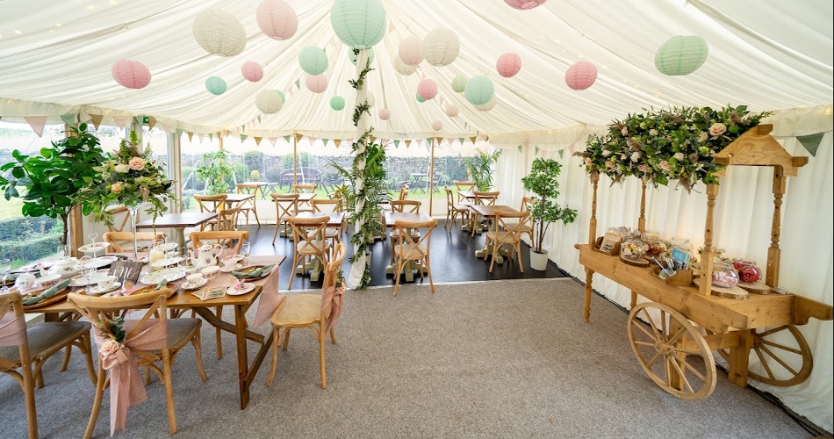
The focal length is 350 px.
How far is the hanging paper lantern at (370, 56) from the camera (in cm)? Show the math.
Opposite edges: (347, 55), (374, 55)
True size: about 34.5 cm
Size in pixels = 374 - 347 = 27 px
Depth = focal length * true size / size in pixels = 350 * 34.5 / 27 = 447.2 cm
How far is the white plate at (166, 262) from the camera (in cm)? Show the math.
Opposite edges: (150, 265), (183, 259)
True size: about 27.1 cm
Size in pixels = sqrt((183 - 150)^2 + (265 - 259)^2) = 34 px
Depth = focal length * true size / size in pixels = 350 * 27.1 / 34 = 279.0 cm
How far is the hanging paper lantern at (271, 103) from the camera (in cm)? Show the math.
Opposite edges: (255, 101), (283, 101)
True size: about 34.3 cm
Size in pixels = 283 - 255 = 28 px
Depth = focal length * true size / size in pixels = 350 * 34.3 / 28 = 428.7 cm
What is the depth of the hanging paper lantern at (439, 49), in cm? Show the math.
Opposite edges: (441, 27), (441, 66)
True size: about 30.8 cm
Size in pixels = 66 - 27 = 39 px
Depth = focal length * true size / size in pixels = 350 * 30.8 / 39 = 276.4 cm
